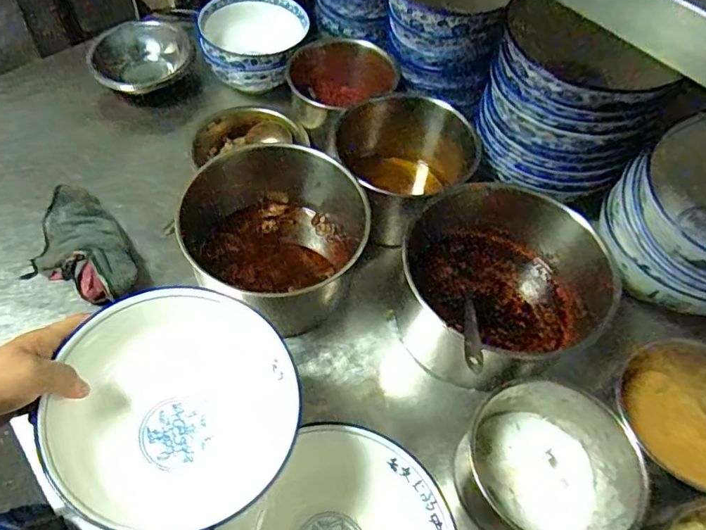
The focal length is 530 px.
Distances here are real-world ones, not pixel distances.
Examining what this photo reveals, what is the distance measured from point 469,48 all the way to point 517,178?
0.558 feet

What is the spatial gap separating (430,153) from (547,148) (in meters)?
0.15

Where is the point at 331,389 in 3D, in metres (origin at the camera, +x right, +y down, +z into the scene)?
(-0.028, 0.143, 0.607)

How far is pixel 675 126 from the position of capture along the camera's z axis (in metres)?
0.61

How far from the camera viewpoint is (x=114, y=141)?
78.4 cm

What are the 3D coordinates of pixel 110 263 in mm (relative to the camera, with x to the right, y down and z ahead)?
(-293, -2, 604)

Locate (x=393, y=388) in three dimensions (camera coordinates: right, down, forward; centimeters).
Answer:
(6.1, 20.5, 89.4)

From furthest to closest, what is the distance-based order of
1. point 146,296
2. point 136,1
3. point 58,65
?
1. point 136,1
2. point 58,65
3. point 146,296

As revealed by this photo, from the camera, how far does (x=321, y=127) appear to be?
77.0 cm

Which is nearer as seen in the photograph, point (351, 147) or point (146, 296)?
point (146, 296)

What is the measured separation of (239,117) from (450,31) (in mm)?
301

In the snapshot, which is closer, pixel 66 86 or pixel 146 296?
pixel 146 296

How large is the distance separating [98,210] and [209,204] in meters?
0.15

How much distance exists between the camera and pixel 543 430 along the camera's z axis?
1.933 feet

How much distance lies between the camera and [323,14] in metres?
0.84

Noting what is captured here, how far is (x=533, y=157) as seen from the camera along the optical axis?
26.19 inches

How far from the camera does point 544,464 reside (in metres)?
0.58

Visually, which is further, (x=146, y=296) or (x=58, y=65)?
(x=58, y=65)

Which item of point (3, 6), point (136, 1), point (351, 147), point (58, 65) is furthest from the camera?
point (3, 6)

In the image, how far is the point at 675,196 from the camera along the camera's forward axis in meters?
0.65

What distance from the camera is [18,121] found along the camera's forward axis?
30.22 inches

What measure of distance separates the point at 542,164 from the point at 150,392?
50.1 cm

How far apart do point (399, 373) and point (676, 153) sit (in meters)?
0.47
